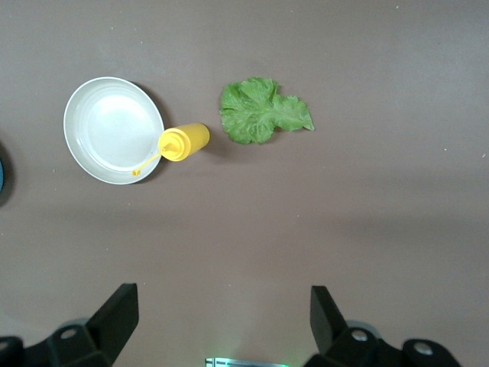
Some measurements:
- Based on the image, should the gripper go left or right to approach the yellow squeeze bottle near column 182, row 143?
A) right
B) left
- B
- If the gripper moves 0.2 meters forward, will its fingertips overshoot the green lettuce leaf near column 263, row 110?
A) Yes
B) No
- B
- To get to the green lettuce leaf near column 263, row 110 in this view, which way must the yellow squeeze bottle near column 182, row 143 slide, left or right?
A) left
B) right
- B
